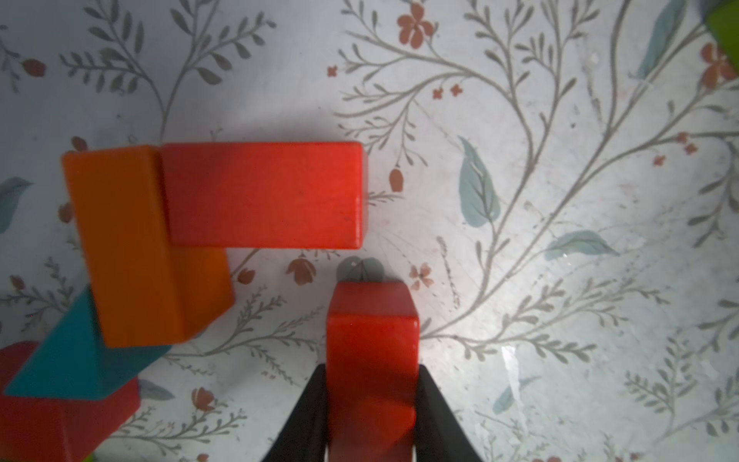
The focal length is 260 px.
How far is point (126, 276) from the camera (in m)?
0.081
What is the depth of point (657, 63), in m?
0.090
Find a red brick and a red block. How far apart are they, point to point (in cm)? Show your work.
Red brick: pixel (263, 195), depth ≈ 7.6 cm
Red block: pixel (371, 328), depth ≈ 7.7 cm
Gap across the image ≈ 4.9 cm
Depth gap = 7.7 - 7.6 = 0.1 cm
Distance = √(gap across the image² + depth gap²) = √(4.9² + 0.1²) = 4.9 cm
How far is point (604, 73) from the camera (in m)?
0.091
